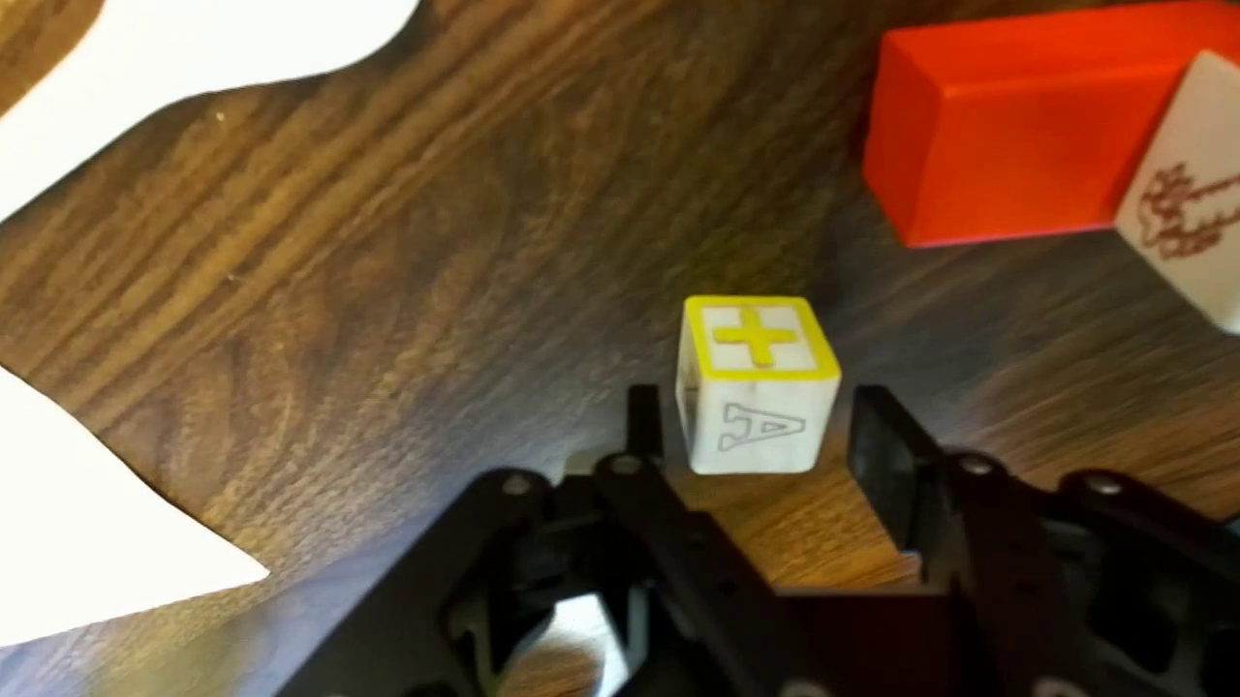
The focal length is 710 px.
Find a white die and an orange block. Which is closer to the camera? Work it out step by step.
White die: pixel (759, 387), depth ≈ 14.0 cm
Orange block: pixel (1017, 144), depth ≈ 11.2 cm
Compare the depths: 11.2 < 14.0
Closer to the camera: orange block
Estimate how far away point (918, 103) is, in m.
0.115
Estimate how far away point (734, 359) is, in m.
0.145
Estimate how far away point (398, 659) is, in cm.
8.2
